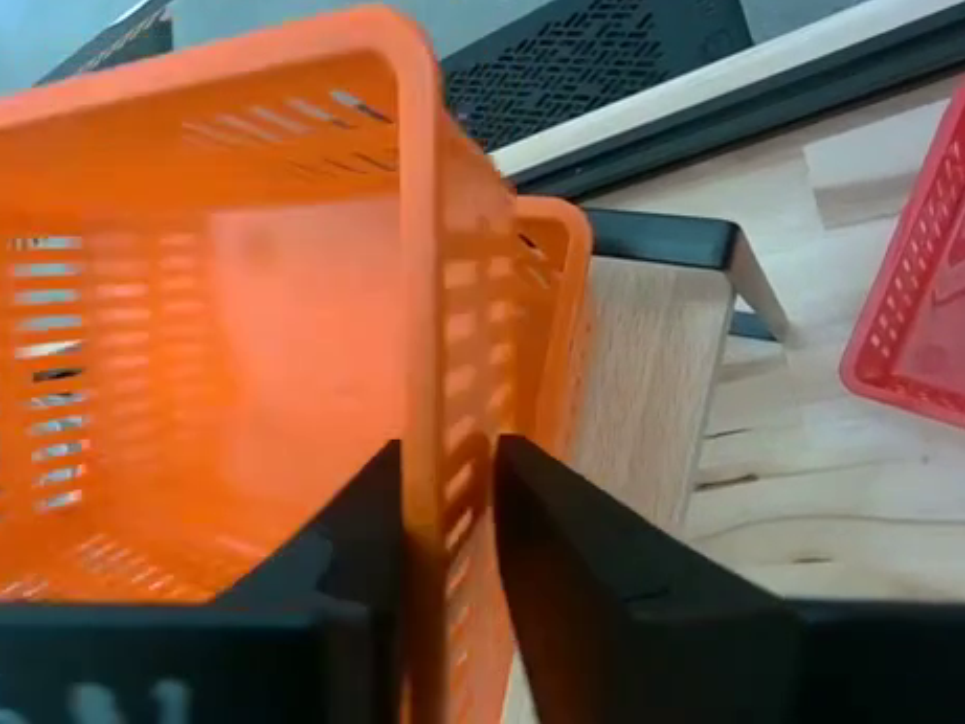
Does the part of the orange basket at (195, 281) lie within pixel columns width / 2 to width?
no
If I flick the orange basket at (195, 281) sideways toward whichever left-or-right border of the image is farthest, does it go right or left?
right
